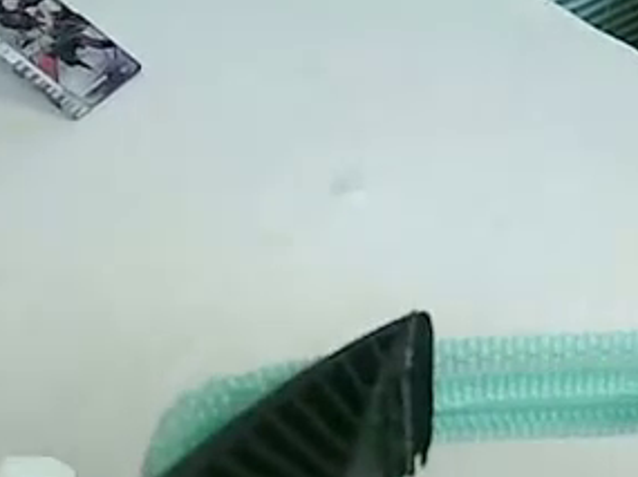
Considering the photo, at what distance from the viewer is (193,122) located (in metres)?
0.48

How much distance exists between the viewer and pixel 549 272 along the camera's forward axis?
1.377 ft

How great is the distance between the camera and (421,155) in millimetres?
471

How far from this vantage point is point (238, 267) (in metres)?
0.42

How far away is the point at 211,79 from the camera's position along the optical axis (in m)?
0.51

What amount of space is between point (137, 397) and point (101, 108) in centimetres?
16.7

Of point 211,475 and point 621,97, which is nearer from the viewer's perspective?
point 211,475

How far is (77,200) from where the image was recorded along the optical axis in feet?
1.47

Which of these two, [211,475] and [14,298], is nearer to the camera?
[211,475]

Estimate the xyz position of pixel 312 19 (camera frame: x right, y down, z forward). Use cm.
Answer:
(-0.4, -11.8, 54.8)

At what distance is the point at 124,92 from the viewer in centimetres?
49.8

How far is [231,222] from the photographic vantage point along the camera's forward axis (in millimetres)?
438

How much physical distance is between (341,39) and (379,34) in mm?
21

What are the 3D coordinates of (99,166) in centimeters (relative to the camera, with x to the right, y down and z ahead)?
(-9.4, -3.2, 46.3)

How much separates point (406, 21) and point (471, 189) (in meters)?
0.14

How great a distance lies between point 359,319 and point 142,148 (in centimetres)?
13.7

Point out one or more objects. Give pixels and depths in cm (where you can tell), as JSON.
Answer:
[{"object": "teal zip band", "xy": [607, 384]}, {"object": "printed card", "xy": [25, 34], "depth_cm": 49.4}]

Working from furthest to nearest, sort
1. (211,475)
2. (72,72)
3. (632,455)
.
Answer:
(72,72) > (632,455) > (211,475)
